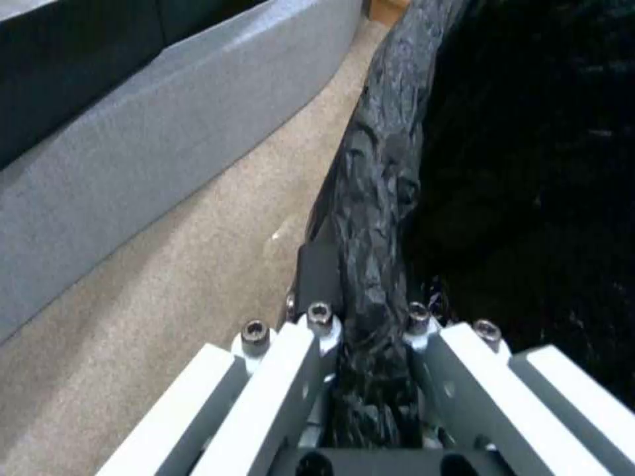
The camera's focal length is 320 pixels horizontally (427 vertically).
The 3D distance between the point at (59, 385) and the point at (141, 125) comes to 270 millimetres.
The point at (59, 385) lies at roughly 400 millimetres from the camera.
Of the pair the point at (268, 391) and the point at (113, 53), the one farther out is the point at (113, 53).
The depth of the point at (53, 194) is 377 millimetres.
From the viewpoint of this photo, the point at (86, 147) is 385 millimetres away.
